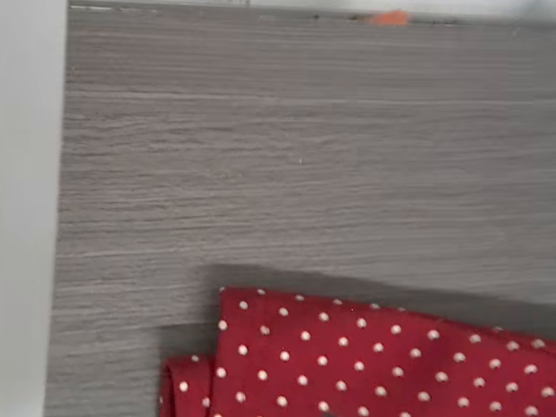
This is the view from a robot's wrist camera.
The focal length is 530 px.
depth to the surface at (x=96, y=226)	0.229 m
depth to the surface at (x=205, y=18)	0.261 m
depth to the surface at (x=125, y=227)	0.234 m
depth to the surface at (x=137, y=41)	0.247 m
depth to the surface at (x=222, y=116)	0.259 m
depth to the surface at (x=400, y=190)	0.291 m
